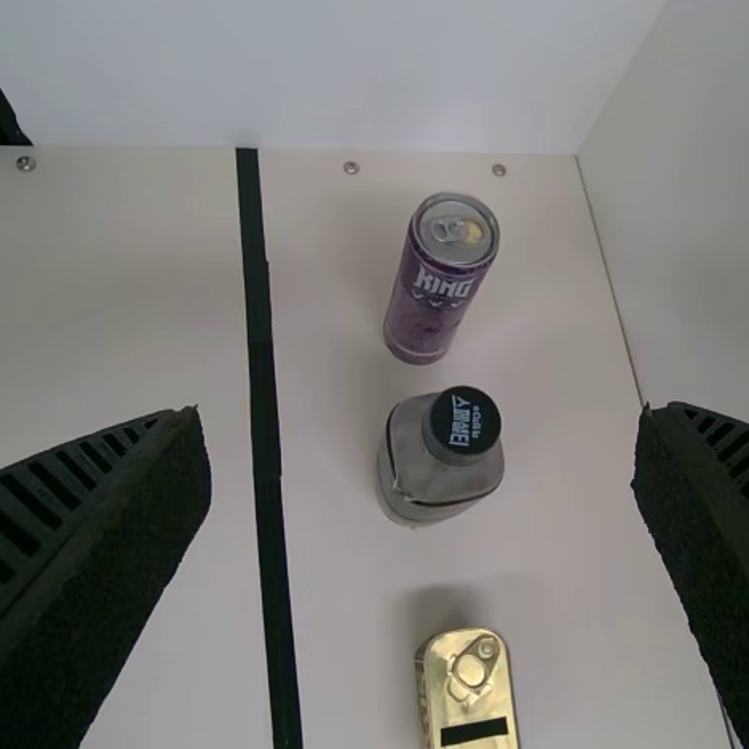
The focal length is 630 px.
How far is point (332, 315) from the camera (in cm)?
50.8
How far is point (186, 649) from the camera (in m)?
0.401
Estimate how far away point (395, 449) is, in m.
0.359
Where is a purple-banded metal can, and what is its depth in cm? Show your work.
Location: (451, 251)
Endpoints: (399, 269), (476, 289)
Span in pixels = √((476 - 399)² + (289 - 269)²) = 80 px
Actual span ≈ 5.2 cm
Distance from the camera = focal length · actual span / span in pixels = 630 · 5.2 / 80 = 41.0 cm
